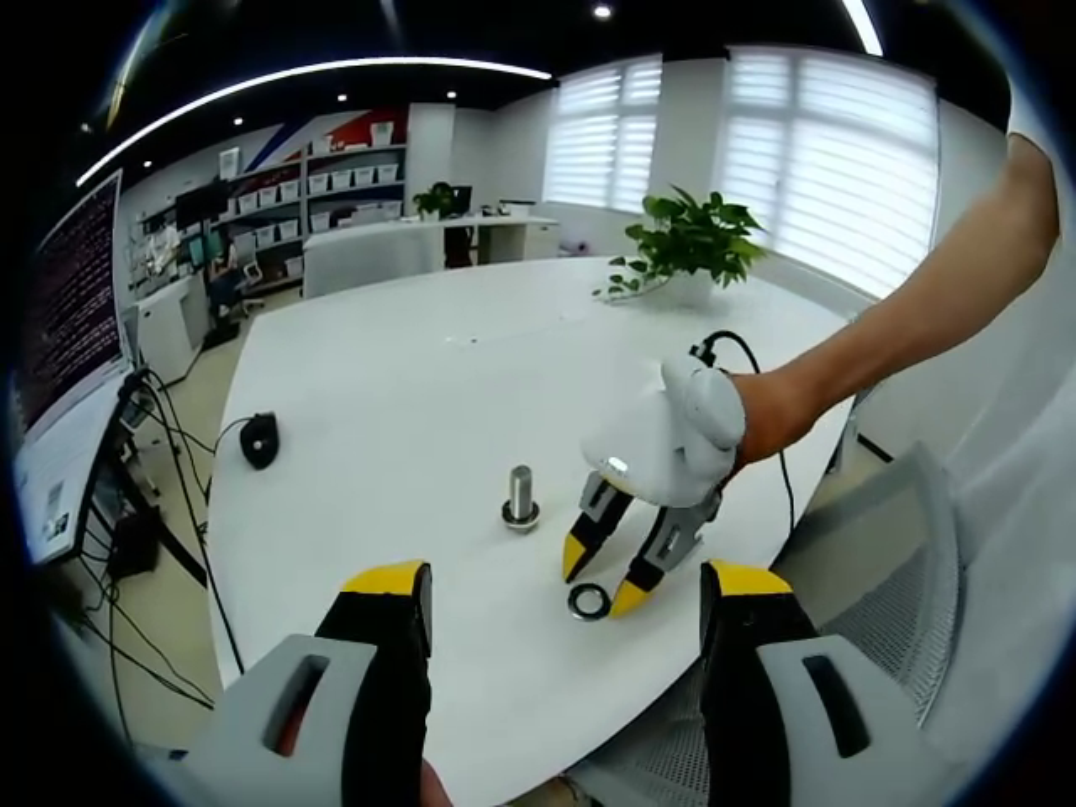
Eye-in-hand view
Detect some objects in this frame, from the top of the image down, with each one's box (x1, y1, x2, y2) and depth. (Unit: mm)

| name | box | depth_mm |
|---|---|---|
| white window blind | [543, 55, 661, 212] | 2759 |
| white storage bin | [372, 121, 393, 146] | 2981 |
| green potted plant | [414, 182, 452, 220] | 2552 |
| black monitor | [451, 185, 472, 215] | 2835 |
| green potted plant | [593, 187, 765, 304] | 872 |
| white storage bin | [279, 219, 299, 240] | 2880 |
| black computer mouse | [239, 412, 279, 471] | 329 |

